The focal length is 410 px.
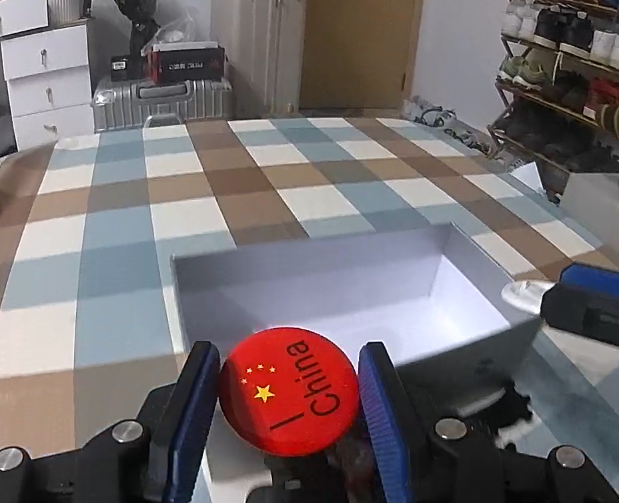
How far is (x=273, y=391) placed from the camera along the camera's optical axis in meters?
0.11

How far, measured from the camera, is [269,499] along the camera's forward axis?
6.12 inches

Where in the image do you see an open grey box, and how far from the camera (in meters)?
(309, 274), 0.240 meters

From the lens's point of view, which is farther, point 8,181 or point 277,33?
point 277,33

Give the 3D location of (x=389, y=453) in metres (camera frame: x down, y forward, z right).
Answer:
(0.043, 0.080, 0.018)

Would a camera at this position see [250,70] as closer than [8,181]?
No

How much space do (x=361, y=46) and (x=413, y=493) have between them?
230.7 centimetres

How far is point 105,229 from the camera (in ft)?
1.06

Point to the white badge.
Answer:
(522, 294)

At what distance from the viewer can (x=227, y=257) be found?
0.699 ft

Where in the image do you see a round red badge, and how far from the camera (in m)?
(289, 391), 0.114 m

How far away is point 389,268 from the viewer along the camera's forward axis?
0.26m

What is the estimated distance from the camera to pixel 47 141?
4.256 feet

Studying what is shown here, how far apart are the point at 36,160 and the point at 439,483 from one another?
53.1cm

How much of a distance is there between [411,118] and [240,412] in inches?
82.16

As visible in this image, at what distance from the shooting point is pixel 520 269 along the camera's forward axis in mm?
340

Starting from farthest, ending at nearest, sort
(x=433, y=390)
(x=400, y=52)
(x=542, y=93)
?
(x=400, y=52), (x=542, y=93), (x=433, y=390)

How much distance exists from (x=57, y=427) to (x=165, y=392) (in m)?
0.14

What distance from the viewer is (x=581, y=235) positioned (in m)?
0.41

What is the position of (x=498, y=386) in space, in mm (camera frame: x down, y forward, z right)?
(79, 216, 113)
